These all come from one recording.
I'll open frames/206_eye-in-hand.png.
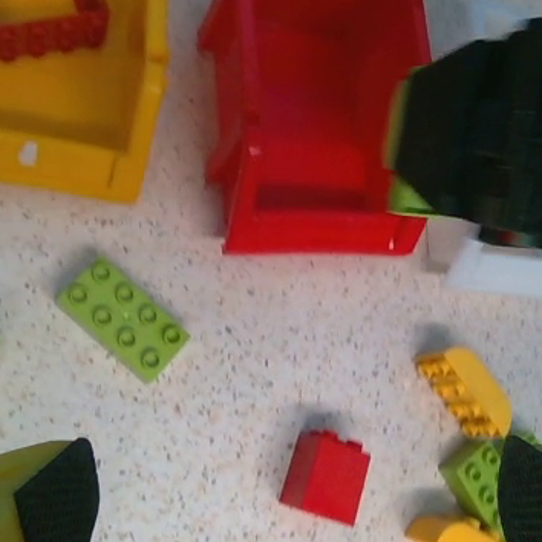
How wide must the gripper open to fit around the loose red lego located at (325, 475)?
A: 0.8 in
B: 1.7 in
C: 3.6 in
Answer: B: 1.7 in
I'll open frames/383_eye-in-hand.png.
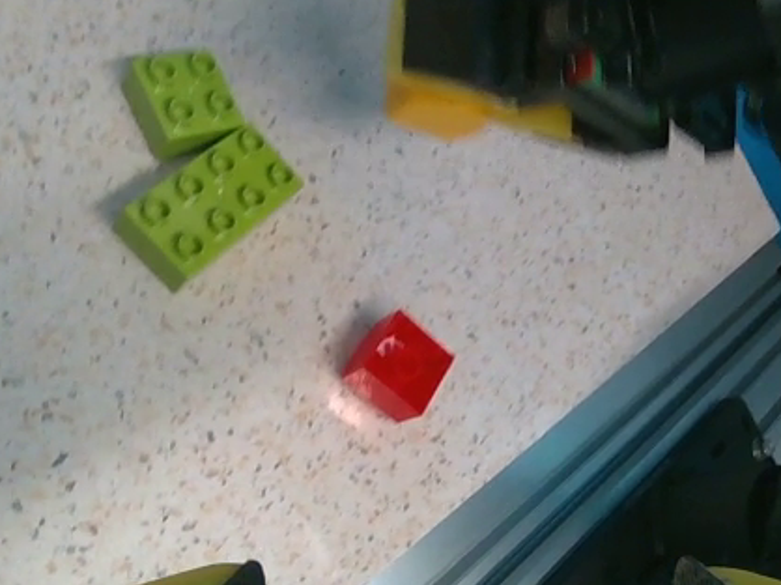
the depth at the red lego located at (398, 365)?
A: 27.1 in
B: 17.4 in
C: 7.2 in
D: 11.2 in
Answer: D: 11.2 in
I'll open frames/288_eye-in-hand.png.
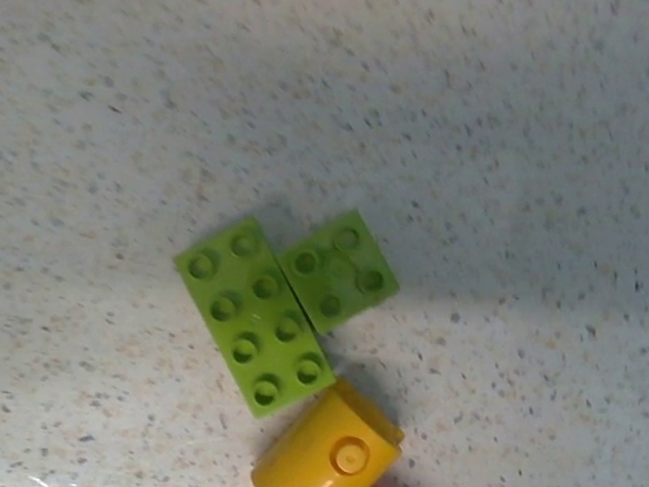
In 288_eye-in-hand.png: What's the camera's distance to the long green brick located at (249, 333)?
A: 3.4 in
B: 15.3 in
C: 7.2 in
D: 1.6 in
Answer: C: 7.2 in
